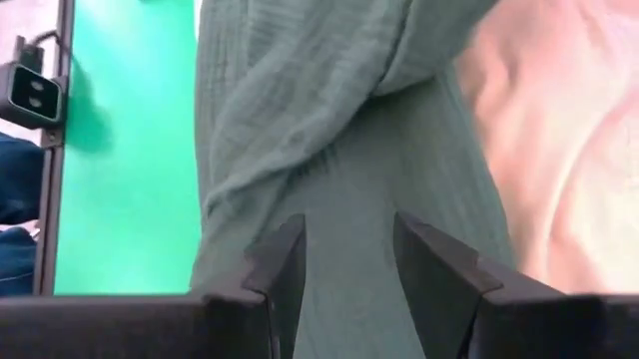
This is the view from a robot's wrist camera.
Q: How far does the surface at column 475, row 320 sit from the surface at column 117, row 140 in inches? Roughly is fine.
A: Approximately 14 inches
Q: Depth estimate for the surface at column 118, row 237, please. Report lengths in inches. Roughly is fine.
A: Approximately 11 inches
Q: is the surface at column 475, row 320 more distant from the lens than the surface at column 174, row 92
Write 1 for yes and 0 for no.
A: 0
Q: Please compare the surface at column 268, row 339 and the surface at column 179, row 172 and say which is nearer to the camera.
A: The surface at column 268, row 339
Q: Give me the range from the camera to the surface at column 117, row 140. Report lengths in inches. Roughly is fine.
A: Approximately 12 inches
